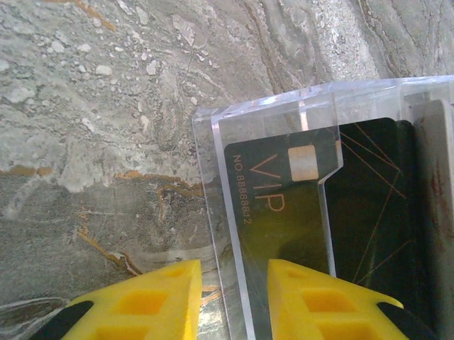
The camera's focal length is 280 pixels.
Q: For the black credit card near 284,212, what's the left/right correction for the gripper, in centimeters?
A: Right: 1.6 centimeters
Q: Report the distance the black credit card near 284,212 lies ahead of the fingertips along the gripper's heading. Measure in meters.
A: 0.008 meters
